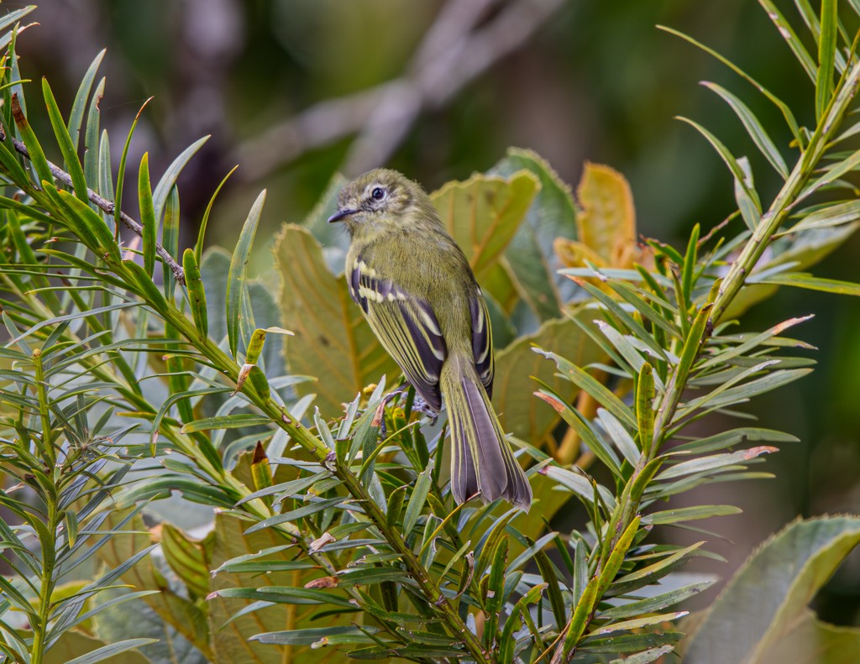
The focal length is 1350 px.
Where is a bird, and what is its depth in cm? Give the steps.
Position in the image: (429, 323)
Edge pixels: (367, 174), (522, 509)
Apparent size = sqrt((522 - 367)^2 + (509 - 174)^2) = 369 px
Physical size: about 11.1 cm
Distance = focal length * physical size / apparent size = 1350 * 11.1 / 369 = 40.6 cm
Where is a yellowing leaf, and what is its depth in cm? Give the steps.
Position in the image: (324, 324)
Edge pixels: (285, 226), (353, 396)
Apparent size = sqrt((353 - 285)^2 + (396 - 226)^2) = 183 px
Physical size: about 4.5 cm
Distance = focal length * physical size / apparent size = 1350 * 4.5 / 183 = 33.2 cm
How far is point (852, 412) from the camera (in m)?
0.545
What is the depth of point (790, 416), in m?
0.577
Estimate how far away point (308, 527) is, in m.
0.258
